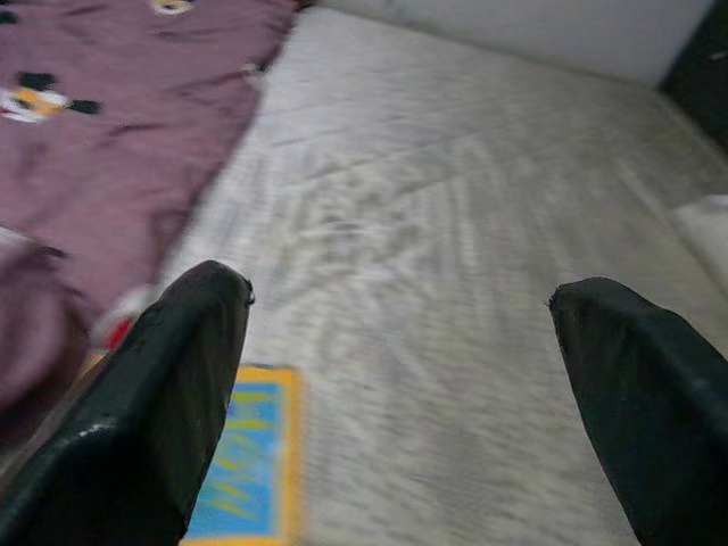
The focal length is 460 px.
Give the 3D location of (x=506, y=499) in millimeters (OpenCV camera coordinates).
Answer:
(131, 213, 423)

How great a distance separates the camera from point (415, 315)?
557mm

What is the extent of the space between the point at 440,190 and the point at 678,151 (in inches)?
28.29

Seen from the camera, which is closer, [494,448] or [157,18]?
[494,448]

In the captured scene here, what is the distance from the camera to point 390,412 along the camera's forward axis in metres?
0.461

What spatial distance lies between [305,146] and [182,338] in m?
0.740

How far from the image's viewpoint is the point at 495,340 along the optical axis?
555 mm

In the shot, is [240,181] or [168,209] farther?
[240,181]

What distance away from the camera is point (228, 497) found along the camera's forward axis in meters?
0.368

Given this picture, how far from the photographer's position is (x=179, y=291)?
0.080 meters

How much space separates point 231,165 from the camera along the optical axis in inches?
27.33

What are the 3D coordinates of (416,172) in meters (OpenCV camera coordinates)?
(0.090, -0.160, 0.789)

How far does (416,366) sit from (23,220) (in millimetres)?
458

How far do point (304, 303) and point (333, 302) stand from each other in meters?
0.035

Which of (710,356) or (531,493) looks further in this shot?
(531,493)

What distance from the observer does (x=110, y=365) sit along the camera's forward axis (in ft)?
0.203

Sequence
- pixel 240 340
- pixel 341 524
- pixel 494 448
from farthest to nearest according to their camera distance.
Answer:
pixel 494 448, pixel 341 524, pixel 240 340

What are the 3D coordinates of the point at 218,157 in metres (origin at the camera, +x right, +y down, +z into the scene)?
(-0.213, -0.160, 0.682)

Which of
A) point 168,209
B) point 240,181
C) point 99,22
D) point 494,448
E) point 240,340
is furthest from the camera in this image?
point 99,22

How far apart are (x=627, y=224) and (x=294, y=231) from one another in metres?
0.597

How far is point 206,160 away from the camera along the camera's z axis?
0.660 metres

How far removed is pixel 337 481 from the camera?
40.4cm

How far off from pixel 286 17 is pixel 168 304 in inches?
46.93
